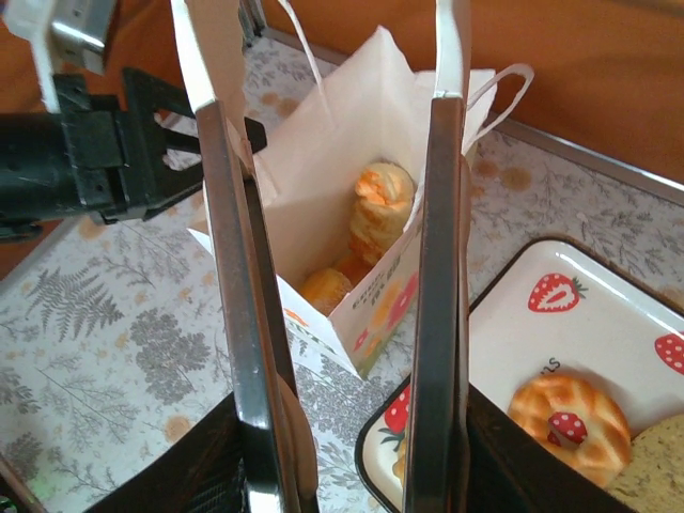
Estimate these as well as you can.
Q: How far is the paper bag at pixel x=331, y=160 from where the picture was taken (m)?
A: 0.356 meters
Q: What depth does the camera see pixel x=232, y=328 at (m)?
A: 0.083 meters
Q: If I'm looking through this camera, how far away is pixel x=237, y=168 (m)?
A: 0.094 meters
